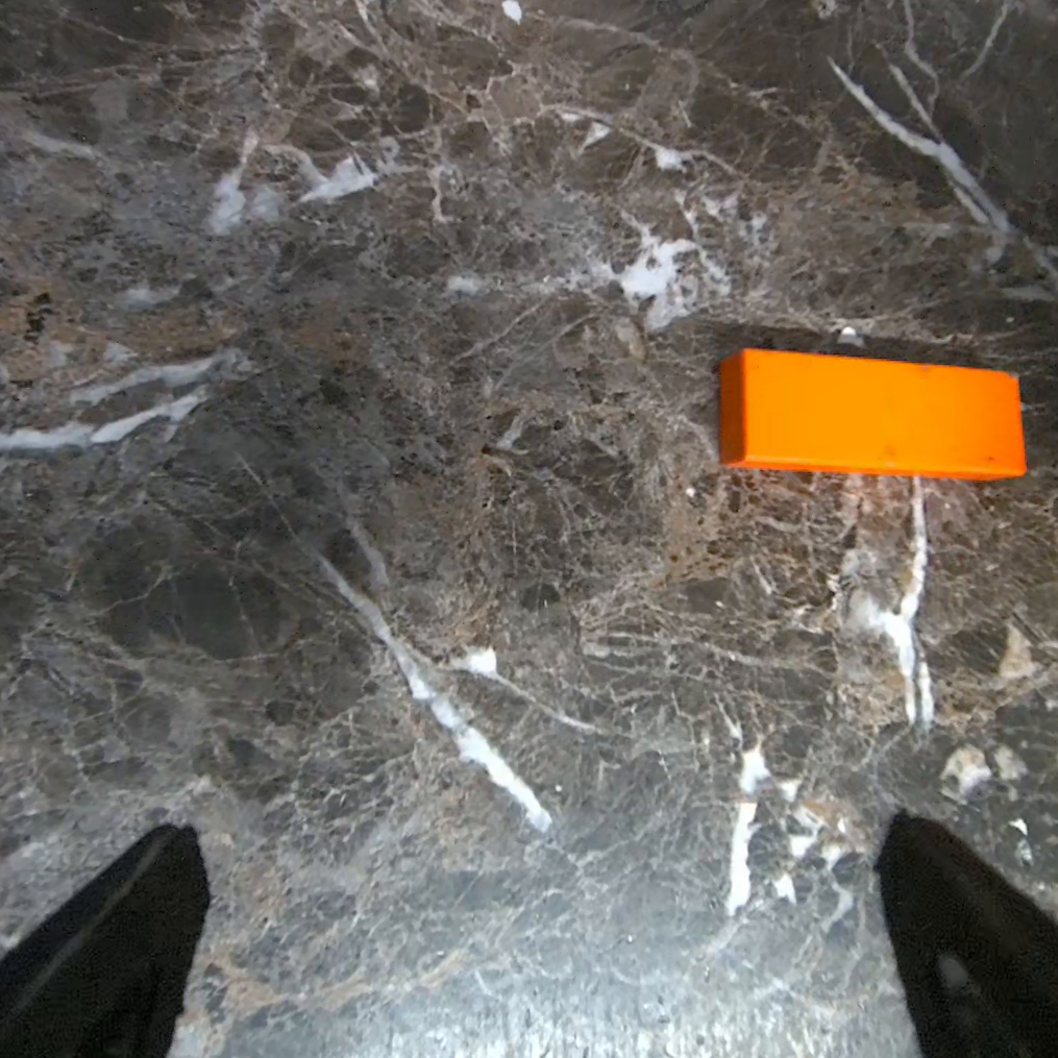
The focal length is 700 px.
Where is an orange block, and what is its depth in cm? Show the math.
Position in the image: (816, 413)
Edges: (870, 473), (876, 360)
Size in the image = sqrt((876 - 870)^2 + (473 - 360)^2) = 113 px
Physical size ≈ 3.0 cm
Distance = focal length * physical size / size in the image = 700 * 3.0 / 113 = 18.6 cm
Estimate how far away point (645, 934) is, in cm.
17.7
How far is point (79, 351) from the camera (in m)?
0.169
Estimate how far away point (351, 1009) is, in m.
0.161
